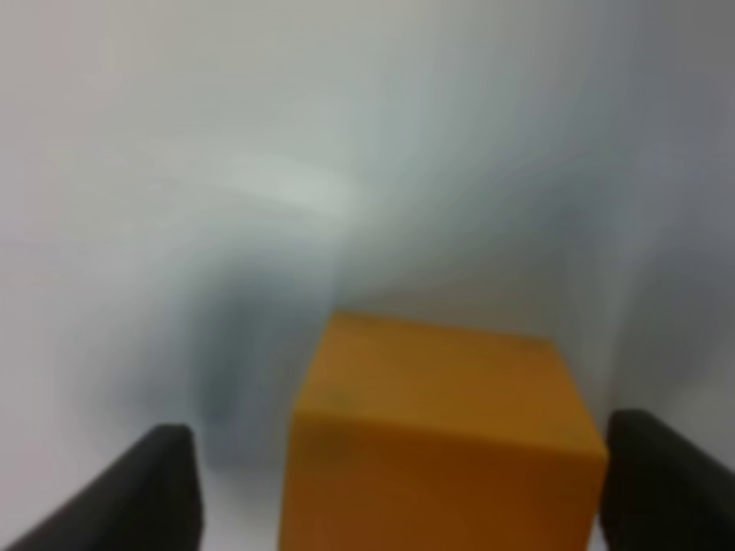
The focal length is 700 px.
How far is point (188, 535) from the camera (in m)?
0.113
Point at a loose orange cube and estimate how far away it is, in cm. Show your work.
Location: (442, 441)
Opposite edges: (291, 432), (598, 432)
Size in pixels = 598 - 291 = 307 px
True size ≈ 4.2 cm
Depth = focal length · true size / size in pixels = 700 · 4.2 / 307 = 9.6 cm
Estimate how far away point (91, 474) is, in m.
0.133
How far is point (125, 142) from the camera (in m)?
0.118
